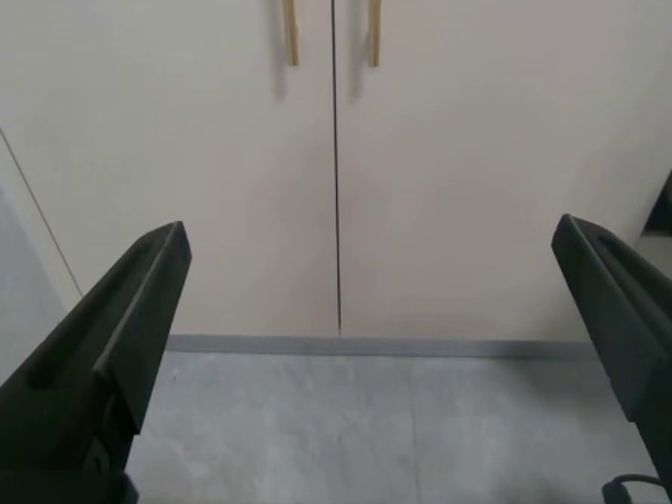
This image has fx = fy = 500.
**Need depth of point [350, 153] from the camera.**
That's 0.579 m.

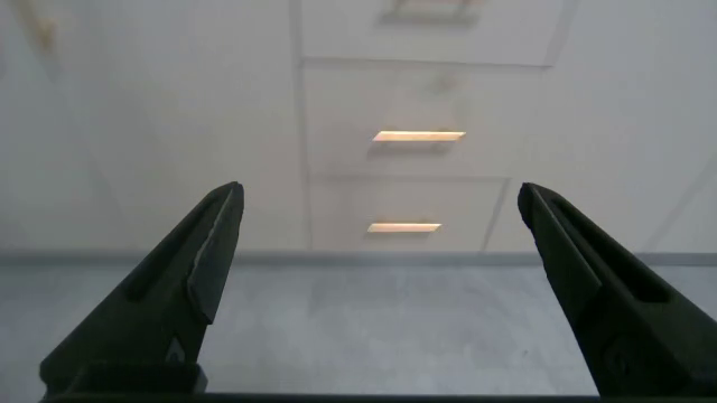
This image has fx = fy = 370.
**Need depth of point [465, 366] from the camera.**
That's 0.729 m.

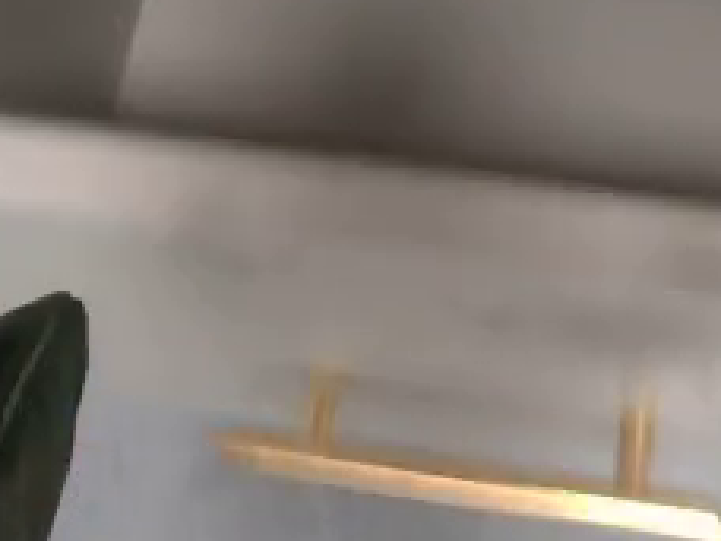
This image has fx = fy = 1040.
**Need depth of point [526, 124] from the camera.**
That's 0.401 m.

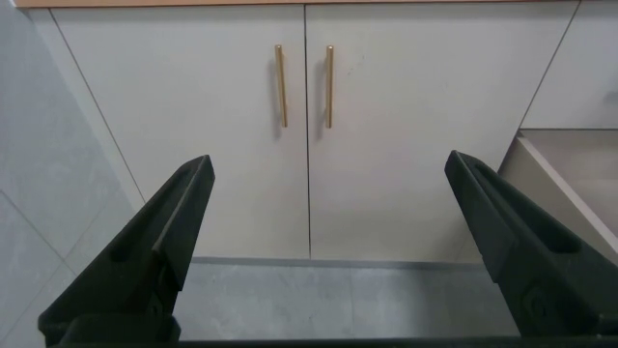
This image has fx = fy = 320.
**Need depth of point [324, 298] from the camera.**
That's 0.901 m.

